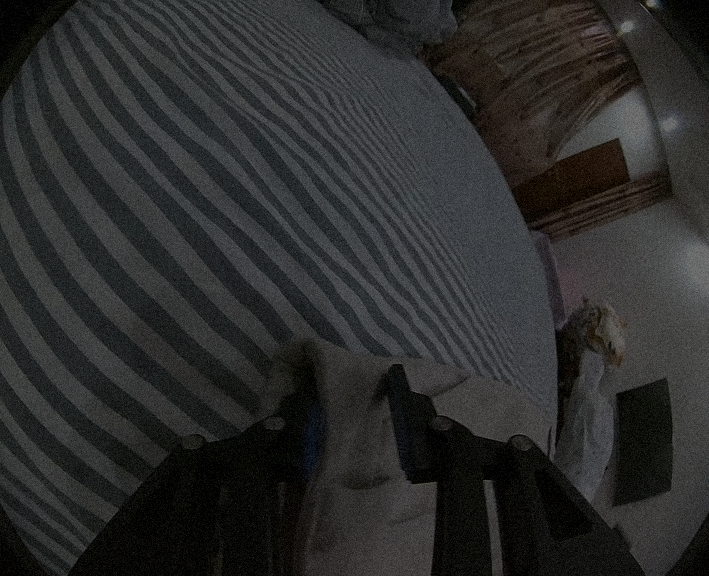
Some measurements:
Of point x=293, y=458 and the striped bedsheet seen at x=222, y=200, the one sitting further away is the striped bedsheet seen at x=222, y=200.
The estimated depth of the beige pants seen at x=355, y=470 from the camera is 11.4 centimetres.
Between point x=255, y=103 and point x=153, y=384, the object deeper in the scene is point x=255, y=103.
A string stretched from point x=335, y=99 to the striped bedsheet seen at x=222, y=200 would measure 15.0 centimetres.
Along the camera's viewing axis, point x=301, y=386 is 10.1 centimetres out.
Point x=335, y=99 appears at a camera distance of 17.7 centimetres.
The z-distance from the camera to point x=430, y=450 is 6.8 centimetres.
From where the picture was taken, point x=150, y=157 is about 7.4 centimetres away.
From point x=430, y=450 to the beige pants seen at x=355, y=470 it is 6.5 centimetres.
